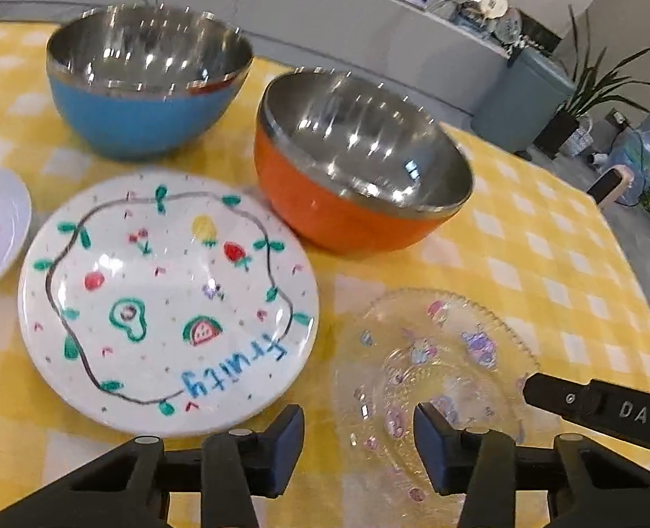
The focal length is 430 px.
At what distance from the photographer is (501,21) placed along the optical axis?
53.19 inches

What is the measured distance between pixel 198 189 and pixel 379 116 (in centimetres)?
11.5

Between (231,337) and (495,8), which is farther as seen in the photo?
(495,8)

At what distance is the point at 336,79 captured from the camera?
242 millimetres

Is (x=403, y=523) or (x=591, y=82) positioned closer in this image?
(x=403, y=523)

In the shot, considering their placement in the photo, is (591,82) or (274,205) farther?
(591,82)

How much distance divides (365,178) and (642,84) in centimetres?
202.3

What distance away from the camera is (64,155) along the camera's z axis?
222 millimetres

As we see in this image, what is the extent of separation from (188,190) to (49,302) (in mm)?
97

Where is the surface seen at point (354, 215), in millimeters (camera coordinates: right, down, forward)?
(13, -22, 191)

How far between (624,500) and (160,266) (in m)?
0.196

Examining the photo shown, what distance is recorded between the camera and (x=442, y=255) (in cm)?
28.9

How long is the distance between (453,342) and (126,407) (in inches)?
7.11

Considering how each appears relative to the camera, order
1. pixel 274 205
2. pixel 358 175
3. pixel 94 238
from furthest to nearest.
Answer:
pixel 358 175
pixel 274 205
pixel 94 238

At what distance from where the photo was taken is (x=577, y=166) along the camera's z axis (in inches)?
67.36

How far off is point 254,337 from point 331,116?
0.137 meters

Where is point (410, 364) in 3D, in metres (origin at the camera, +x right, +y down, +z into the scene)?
(0.045, 0.053, 0.222)

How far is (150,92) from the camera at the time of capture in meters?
0.178

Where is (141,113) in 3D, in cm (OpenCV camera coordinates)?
(-8.9, -7.4, 18.7)

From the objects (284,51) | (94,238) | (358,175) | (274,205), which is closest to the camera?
(94,238)

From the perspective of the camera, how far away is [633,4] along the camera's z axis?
120.6 centimetres

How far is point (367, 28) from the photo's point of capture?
128.5 cm

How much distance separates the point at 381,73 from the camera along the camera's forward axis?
4.646ft
